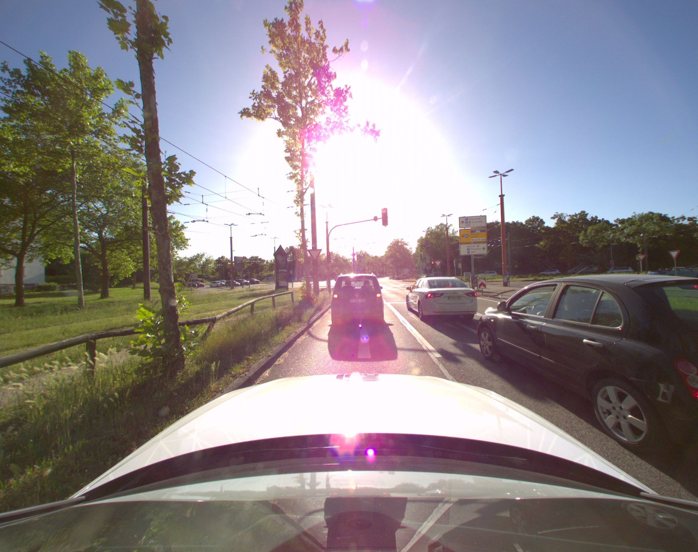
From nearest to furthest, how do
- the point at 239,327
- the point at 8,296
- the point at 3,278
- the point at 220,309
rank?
the point at 239,327, the point at 220,309, the point at 8,296, the point at 3,278

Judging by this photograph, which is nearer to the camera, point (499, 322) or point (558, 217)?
point (499, 322)

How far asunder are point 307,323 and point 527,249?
65.1 metres

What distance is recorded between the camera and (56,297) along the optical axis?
96.4 feet

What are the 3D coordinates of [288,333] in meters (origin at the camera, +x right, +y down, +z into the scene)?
(-1.60, 1.42, 6.34)

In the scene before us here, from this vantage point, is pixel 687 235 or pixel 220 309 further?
pixel 687 235

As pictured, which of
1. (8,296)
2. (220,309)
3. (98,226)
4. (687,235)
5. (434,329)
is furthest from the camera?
(687,235)

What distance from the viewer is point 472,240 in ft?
72.5

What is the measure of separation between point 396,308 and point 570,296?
8886 mm

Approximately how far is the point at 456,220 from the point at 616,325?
70.1 feet

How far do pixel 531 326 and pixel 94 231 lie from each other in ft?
106

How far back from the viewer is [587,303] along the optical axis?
3.12 meters

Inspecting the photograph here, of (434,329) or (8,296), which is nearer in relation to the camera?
(434,329)

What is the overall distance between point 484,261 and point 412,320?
6475cm

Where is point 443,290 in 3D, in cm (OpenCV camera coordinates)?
(280, 50, 817)

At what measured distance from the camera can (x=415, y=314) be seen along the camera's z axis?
1018cm

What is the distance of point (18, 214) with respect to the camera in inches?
857

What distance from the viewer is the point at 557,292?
3.26 metres

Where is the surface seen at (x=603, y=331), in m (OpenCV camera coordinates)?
(2.47, 0.55, 2.59)

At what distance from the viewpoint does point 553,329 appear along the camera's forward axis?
10.3 ft

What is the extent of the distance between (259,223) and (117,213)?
489 inches

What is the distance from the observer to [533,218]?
6731 centimetres

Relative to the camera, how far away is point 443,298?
8.22m
